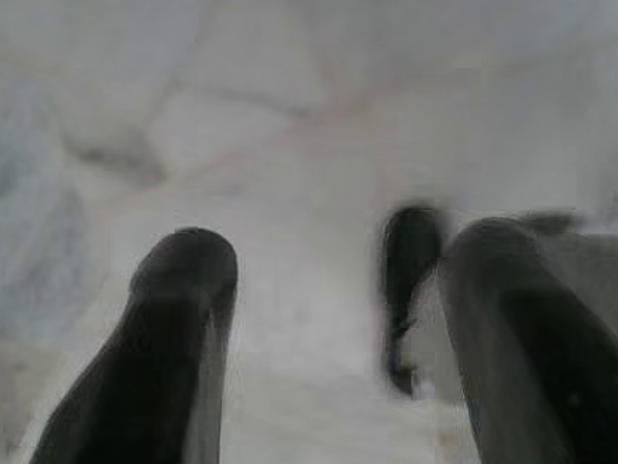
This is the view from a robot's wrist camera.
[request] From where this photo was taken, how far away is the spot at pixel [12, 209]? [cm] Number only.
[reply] 62.3
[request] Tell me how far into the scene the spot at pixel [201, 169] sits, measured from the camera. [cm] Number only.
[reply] 60.1
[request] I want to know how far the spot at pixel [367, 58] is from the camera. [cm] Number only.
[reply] 57.2
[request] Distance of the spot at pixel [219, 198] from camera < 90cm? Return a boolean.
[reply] True
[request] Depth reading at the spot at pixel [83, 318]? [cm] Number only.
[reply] 63.7
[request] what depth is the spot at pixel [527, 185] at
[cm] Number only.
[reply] 58.2
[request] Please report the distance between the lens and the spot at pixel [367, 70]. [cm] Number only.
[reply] 57.4
